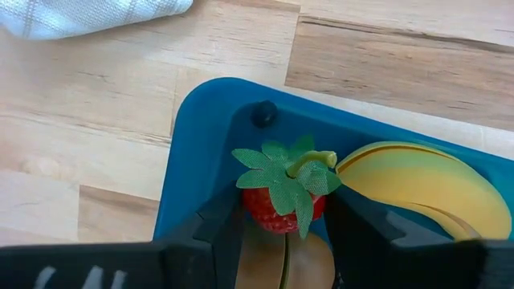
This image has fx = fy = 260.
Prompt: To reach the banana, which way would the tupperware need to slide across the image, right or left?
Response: Right.

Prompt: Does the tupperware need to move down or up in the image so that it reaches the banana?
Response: Down.

